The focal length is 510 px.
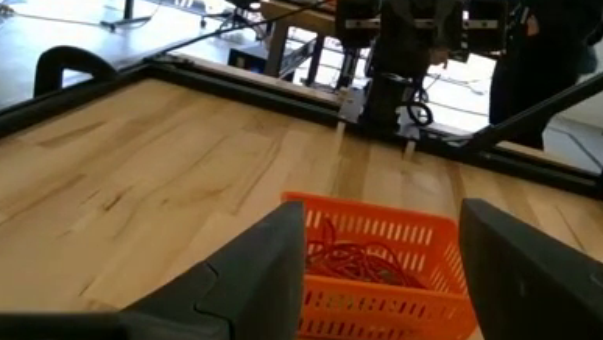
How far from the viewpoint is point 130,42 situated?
3740mm

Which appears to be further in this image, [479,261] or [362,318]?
[362,318]

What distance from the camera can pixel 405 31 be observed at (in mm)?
575

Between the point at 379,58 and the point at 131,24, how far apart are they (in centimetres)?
377.1

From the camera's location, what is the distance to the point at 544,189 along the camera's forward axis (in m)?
0.719

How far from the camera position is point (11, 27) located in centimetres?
384.3

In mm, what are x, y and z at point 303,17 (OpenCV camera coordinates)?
(9, -623, 2037)

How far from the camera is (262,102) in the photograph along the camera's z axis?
78.6 cm

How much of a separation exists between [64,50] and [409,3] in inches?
17.77

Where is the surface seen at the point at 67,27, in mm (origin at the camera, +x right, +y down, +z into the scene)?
(-1854, -1141, 4090)

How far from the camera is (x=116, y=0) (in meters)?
4.238

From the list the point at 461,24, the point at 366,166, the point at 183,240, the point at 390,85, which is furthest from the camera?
the point at 390,85

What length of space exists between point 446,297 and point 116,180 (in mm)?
323

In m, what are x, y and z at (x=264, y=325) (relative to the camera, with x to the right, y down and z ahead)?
(-0.005, 0.021, 0.072)

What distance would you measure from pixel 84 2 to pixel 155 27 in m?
0.629

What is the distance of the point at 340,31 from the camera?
1.877 feet

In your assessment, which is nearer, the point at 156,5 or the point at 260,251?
the point at 260,251

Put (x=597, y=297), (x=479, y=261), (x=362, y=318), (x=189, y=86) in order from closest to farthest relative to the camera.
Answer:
(x=597, y=297), (x=479, y=261), (x=362, y=318), (x=189, y=86)

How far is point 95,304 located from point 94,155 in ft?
0.730

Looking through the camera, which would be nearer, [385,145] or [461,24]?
[461,24]

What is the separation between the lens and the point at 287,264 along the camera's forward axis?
85 mm

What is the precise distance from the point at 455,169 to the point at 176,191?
0.410m

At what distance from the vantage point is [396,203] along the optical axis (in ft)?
1.886
